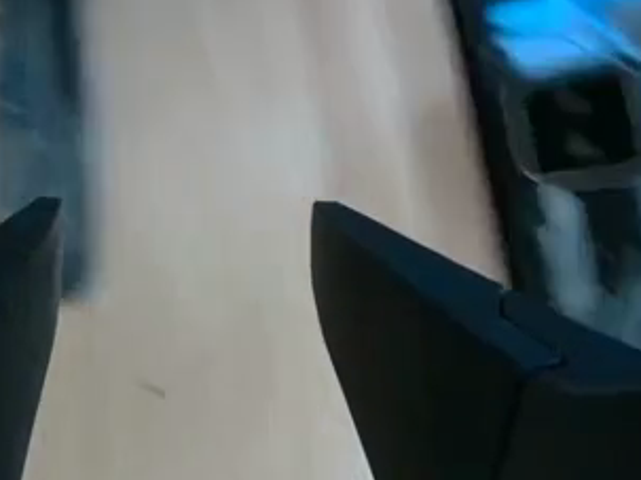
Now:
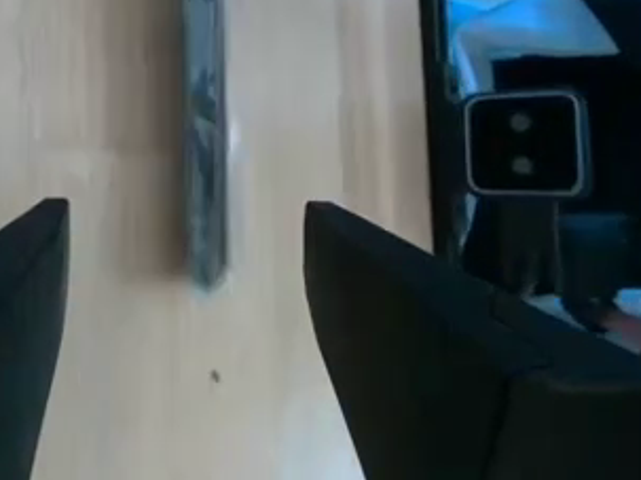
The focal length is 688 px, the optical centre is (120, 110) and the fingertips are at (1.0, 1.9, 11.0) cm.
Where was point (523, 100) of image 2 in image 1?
[574, 82]
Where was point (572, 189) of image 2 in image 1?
[629, 161]
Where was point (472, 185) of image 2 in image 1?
[525, 171]
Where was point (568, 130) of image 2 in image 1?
[621, 104]
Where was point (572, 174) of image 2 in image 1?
[628, 146]
